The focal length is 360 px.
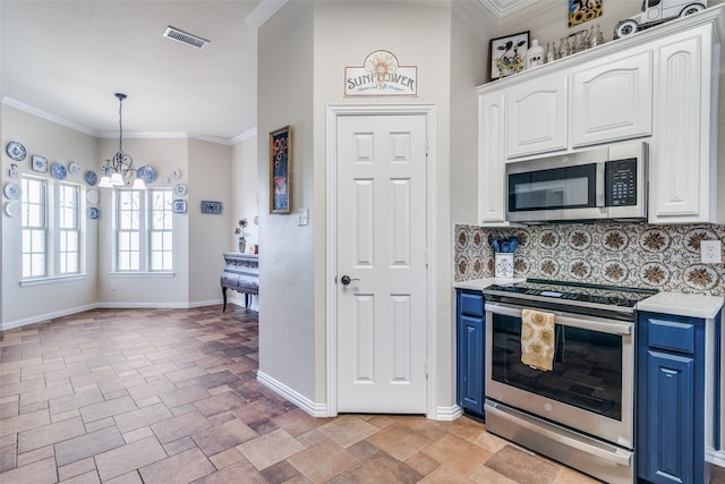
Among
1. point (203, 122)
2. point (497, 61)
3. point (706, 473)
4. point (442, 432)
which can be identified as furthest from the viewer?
point (203, 122)

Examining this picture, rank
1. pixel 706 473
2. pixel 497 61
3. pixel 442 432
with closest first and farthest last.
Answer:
pixel 706 473 < pixel 442 432 < pixel 497 61

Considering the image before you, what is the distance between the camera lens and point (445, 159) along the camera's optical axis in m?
2.44

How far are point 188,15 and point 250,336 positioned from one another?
11.2ft

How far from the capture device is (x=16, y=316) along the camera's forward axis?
15.9 feet

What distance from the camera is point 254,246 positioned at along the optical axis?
591 cm

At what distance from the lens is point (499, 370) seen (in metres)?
2.30

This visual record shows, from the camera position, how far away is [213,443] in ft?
7.15

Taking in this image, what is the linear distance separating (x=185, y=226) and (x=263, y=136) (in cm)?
391

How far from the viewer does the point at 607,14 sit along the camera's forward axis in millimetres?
2391

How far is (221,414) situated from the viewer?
100.0 inches

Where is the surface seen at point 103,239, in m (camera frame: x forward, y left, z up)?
(6.15, 4.43, 0.04)

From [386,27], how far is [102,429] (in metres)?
3.27

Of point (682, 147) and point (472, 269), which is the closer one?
point (682, 147)

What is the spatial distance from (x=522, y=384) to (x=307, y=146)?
209 cm

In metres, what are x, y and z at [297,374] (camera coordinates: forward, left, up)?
(2.69, 0.49, -0.99)

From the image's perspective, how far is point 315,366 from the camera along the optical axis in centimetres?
252

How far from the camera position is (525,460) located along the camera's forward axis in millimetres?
2033

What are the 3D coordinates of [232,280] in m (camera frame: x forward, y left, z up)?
(5.54, 2.00, -0.59)

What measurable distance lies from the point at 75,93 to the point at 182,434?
4.45 metres

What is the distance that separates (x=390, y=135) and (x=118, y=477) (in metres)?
2.51

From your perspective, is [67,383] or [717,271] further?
[67,383]

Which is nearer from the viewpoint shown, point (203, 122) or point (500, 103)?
point (500, 103)
